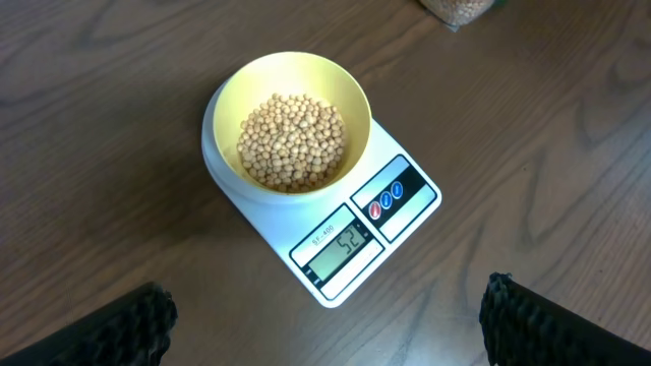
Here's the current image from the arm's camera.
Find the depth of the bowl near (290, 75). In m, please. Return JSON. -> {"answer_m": 0.282}
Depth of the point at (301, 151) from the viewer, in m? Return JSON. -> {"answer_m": 0.275}
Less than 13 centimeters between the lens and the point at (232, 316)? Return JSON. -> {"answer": false}
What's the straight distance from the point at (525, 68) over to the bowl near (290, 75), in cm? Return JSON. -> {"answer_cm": 28.8}
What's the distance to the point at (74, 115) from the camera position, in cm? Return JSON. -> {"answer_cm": 32.5}
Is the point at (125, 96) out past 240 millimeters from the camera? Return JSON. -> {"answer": true}
